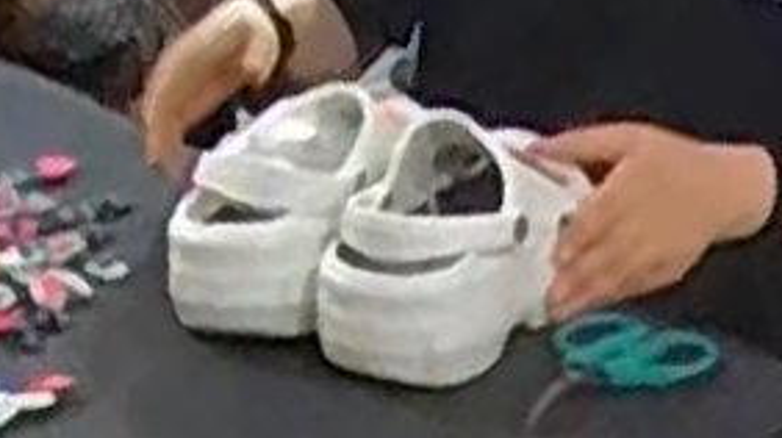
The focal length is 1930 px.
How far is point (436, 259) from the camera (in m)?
1.014
